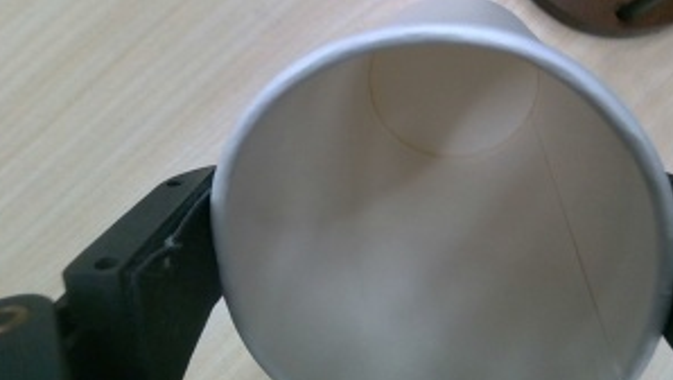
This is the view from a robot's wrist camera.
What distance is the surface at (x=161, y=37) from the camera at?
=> 0.230 m.
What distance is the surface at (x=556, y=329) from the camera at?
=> 0.093 m.
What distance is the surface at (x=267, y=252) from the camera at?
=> 0.096 m.
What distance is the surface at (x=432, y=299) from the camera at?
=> 0.115 m.
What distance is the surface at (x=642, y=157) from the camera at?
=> 0.065 m.
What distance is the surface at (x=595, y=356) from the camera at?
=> 0.083 m.
